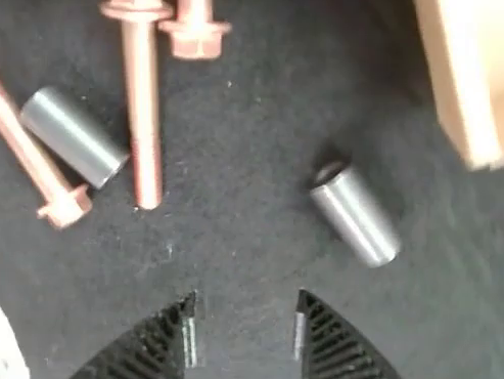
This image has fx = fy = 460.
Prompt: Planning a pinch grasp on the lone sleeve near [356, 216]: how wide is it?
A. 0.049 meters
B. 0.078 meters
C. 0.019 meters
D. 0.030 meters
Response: C. 0.019 meters

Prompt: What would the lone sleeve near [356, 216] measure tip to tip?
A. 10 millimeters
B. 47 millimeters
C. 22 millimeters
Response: B. 47 millimeters

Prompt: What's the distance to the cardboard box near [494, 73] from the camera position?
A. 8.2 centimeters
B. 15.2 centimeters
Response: B. 15.2 centimeters

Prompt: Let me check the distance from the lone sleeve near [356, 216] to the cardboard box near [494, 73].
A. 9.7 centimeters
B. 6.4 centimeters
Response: B. 6.4 centimeters

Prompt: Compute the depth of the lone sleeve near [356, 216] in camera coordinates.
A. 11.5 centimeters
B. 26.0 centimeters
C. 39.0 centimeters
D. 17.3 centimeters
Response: D. 17.3 centimeters

